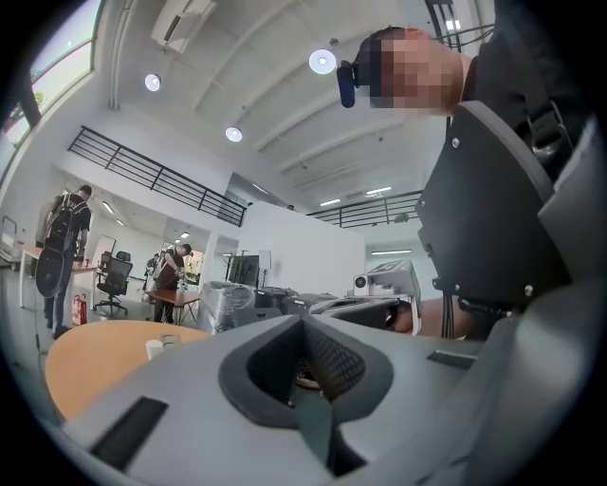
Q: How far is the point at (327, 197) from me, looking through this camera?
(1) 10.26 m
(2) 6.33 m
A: (1) 10.26 m
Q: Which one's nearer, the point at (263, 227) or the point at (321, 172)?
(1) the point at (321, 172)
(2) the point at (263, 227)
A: (2) the point at (263, 227)
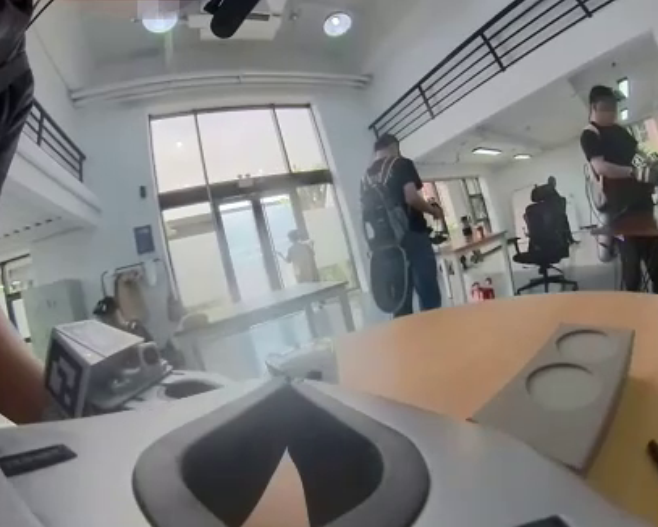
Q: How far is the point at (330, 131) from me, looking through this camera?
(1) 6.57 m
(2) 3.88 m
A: (1) 6.57 m
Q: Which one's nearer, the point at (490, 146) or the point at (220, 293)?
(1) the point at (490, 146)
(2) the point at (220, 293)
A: (2) the point at (220, 293)
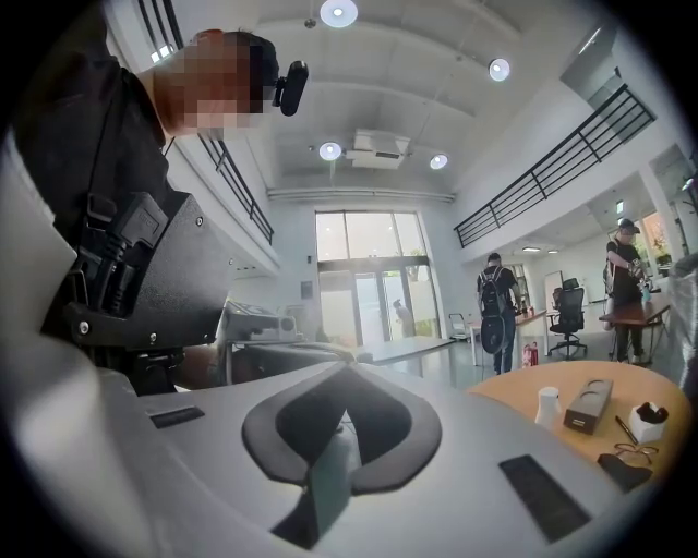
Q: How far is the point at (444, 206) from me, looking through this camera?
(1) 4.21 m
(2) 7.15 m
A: (2) 7.15 m
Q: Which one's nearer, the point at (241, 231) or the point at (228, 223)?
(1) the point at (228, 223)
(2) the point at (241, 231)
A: (1) the point at (228, 223)
